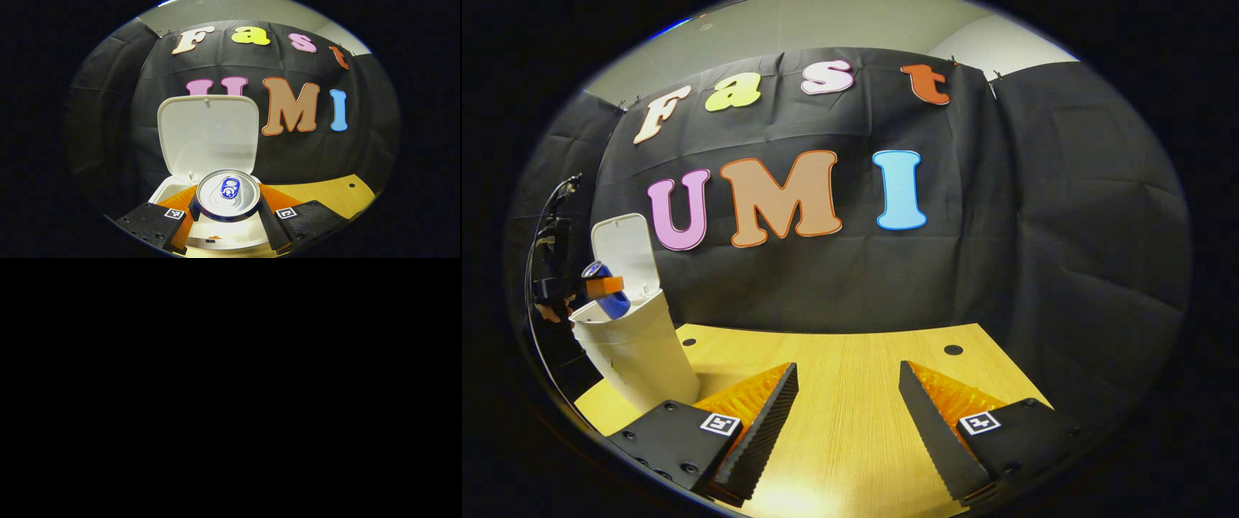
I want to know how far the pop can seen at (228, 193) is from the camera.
roughly 107 millimeters
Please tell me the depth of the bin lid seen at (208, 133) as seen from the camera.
roughly 216 millimeters
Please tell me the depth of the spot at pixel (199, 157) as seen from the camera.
roughly 230 millimeters
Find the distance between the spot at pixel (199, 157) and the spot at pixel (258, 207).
roughly 169 millimeters
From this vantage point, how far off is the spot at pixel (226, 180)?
roughly 123 millimeters
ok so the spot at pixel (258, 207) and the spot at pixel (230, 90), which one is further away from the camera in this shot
the spot at pixel (230, 90)
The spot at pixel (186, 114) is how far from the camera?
roughly 195 millimeters
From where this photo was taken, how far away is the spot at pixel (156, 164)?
roughly 610 millimeters
